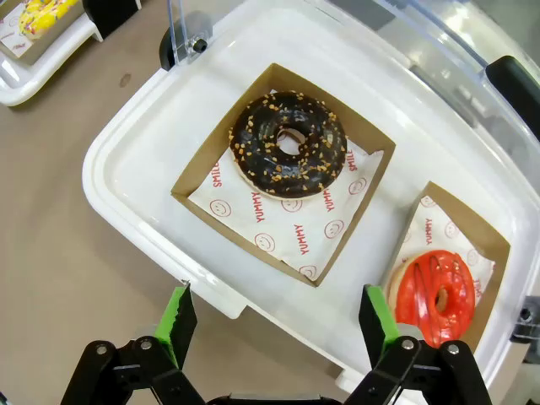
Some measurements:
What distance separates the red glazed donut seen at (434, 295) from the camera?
22.0 centimeters.
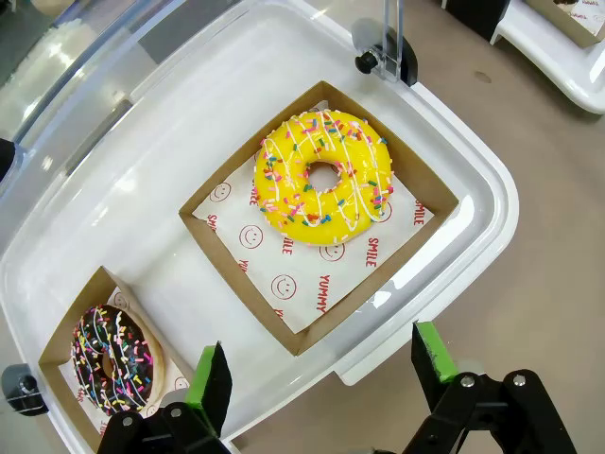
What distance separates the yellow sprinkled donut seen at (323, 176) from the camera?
24.9 centimeters.
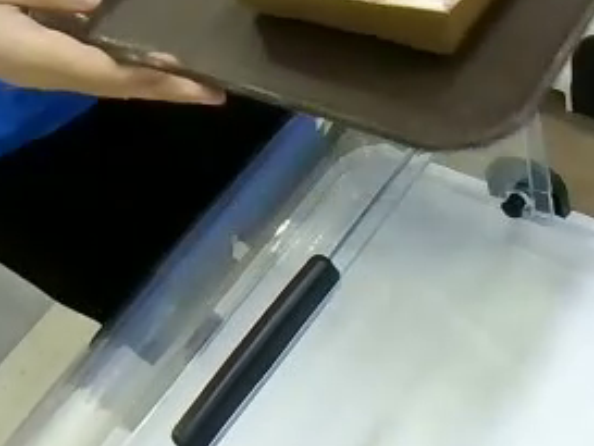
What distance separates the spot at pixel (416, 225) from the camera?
55.3 centimeters.
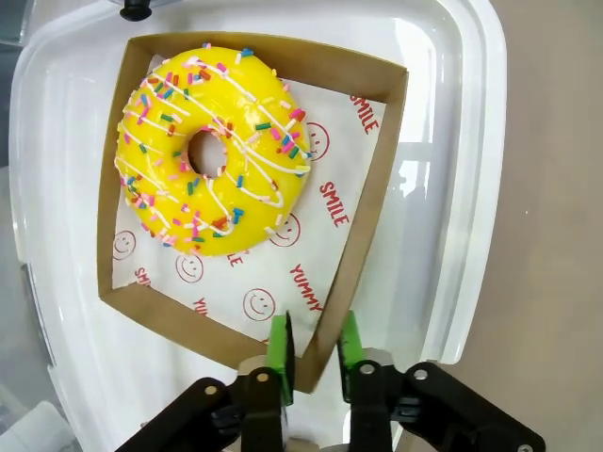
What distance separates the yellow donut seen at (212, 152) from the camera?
15.9 centimeters.
